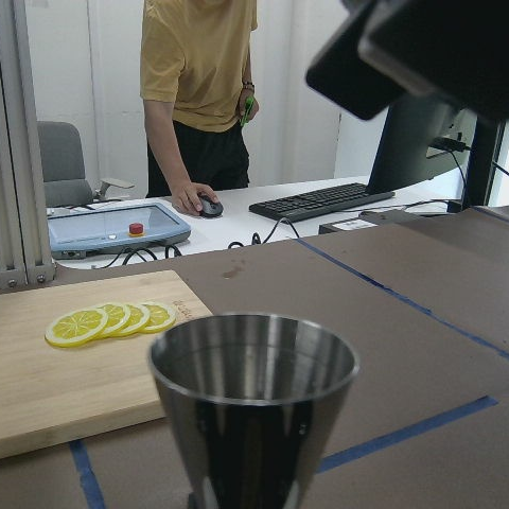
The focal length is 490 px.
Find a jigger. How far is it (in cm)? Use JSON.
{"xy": [251, 386], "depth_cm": 14.4}
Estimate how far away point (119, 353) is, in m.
0.433
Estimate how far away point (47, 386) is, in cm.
38.9
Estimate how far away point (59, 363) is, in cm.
41.8
